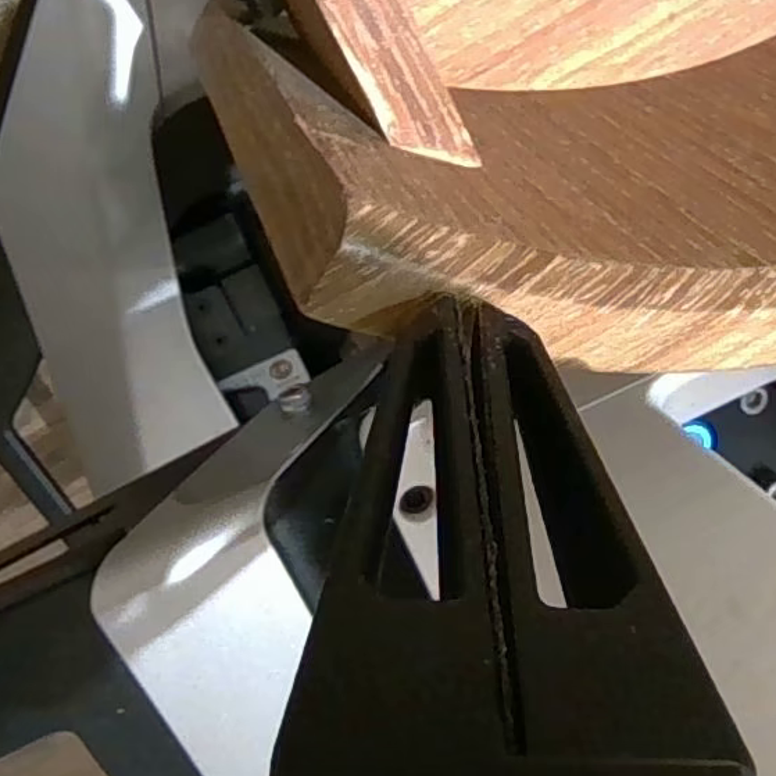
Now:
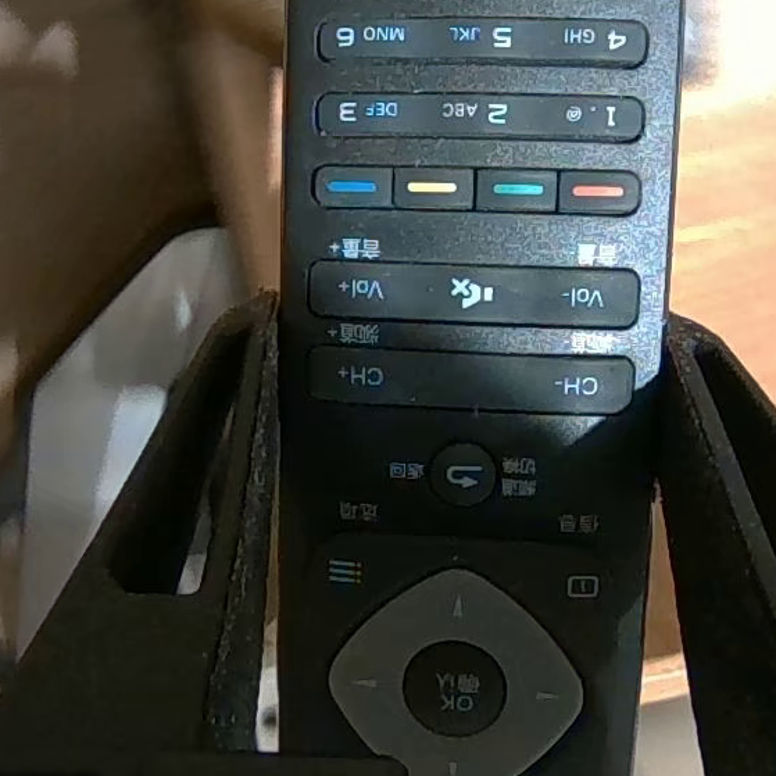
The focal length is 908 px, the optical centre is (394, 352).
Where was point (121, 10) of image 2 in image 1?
out of view
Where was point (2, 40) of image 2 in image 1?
out of view
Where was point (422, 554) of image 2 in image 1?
moved
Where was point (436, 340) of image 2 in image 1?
moved
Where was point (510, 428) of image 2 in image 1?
moved
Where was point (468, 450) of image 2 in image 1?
moved
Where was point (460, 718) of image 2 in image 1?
moved
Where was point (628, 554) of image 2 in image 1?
on the gripper
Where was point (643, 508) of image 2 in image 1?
on the gripper
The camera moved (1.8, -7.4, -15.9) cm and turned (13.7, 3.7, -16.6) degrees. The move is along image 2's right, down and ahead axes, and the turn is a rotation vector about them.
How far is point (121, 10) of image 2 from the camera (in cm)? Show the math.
Same point in image 1: out of view, so can't triangulate
Depth ~ 76.9 cm
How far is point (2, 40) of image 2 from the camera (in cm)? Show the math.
Same point in image 1: out of view, so can't triangulate
Depth ~ 75.3 cm
